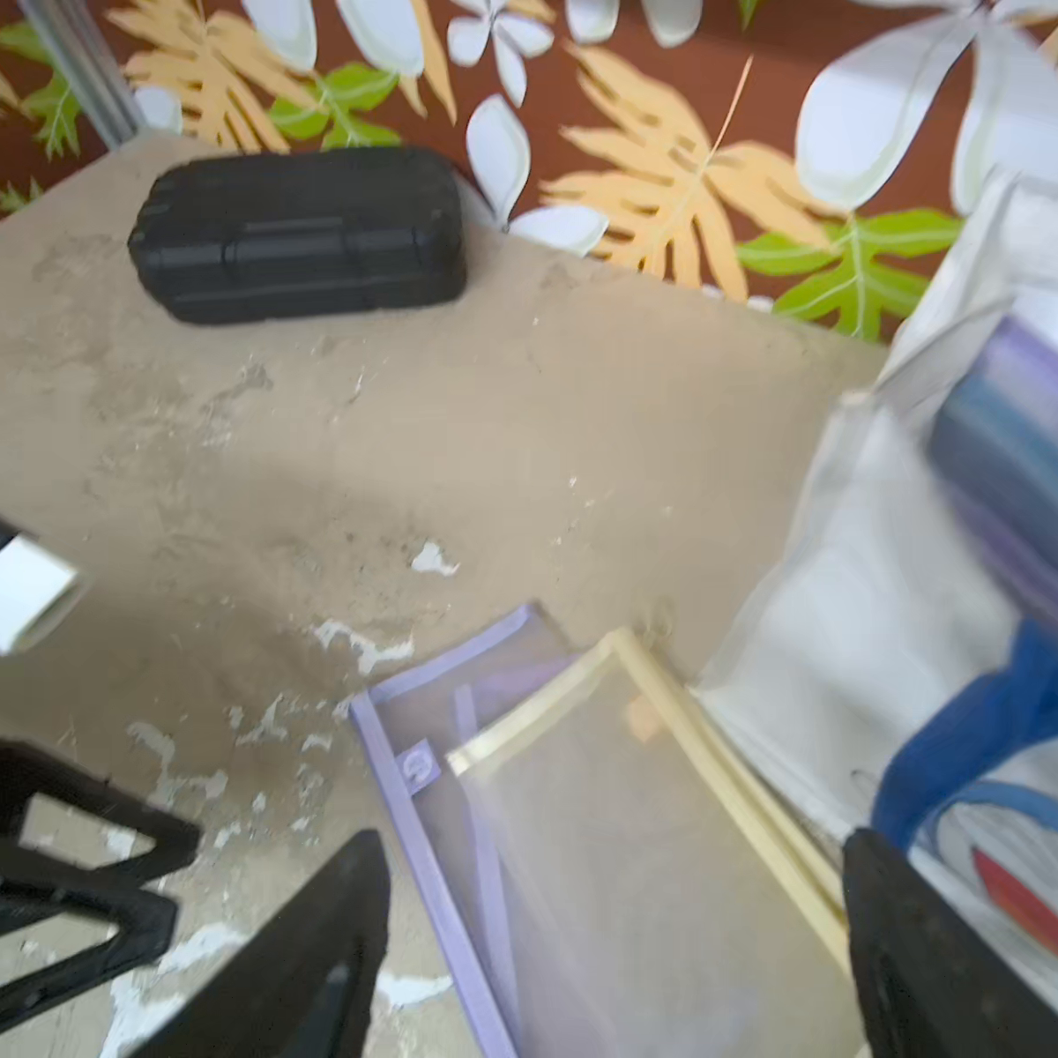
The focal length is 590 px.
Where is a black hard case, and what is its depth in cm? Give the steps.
Pixel: (260, 236)
Opposite edges: (130, 248), (461, 219)
Span in pixels = √((461 − 130)² + (248 − 219)²) = 332 px
Actual span ≈ 24.5 cm
Distance = focal length × actual span / span in pixels = 590 × 24.5 / 332 = 43.5 cm
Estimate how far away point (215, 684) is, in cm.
34.8
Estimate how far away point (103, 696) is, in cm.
34.3
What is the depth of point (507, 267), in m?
0.55
